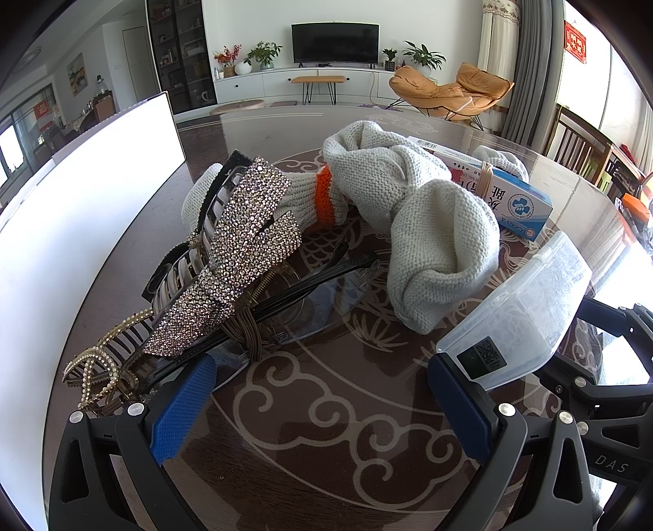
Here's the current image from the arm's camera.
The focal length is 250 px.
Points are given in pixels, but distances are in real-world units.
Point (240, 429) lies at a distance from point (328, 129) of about 34.3 cm.
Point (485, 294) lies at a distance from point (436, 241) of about 8.3 cm.
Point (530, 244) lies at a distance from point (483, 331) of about 16.0 cm.
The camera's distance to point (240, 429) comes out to 9.7 cm.
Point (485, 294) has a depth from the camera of 13.5 cm.
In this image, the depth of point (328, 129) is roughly 29.6 cm.
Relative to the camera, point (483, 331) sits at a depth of 7.6 cm.
